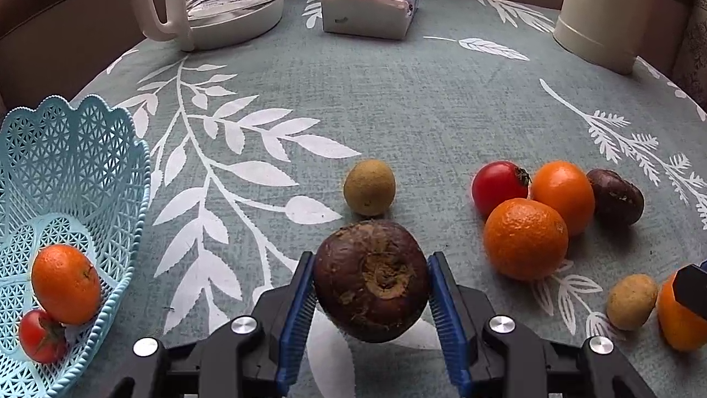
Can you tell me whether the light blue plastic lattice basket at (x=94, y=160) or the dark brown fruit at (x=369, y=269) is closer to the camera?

the dark brown fruit

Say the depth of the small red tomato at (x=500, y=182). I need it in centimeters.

15.9 cm

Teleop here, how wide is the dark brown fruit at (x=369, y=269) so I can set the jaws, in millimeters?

37 mm

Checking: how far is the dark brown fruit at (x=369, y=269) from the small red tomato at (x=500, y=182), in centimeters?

8.8 cm

